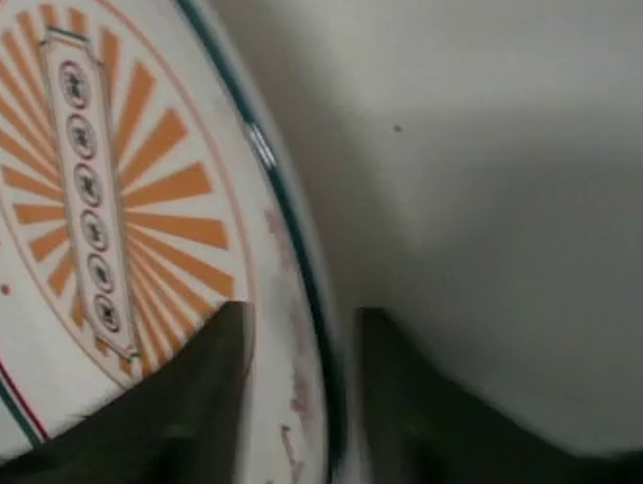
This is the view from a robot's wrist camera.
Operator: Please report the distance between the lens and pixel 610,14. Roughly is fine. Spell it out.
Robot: Four inches
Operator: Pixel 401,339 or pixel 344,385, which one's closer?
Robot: Pixel 401,339
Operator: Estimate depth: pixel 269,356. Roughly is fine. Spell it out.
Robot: Six inches
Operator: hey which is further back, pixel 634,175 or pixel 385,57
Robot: Pixel 385,57
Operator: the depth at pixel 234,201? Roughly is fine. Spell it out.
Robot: Six inches
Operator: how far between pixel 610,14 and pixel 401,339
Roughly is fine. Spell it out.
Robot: Two inches
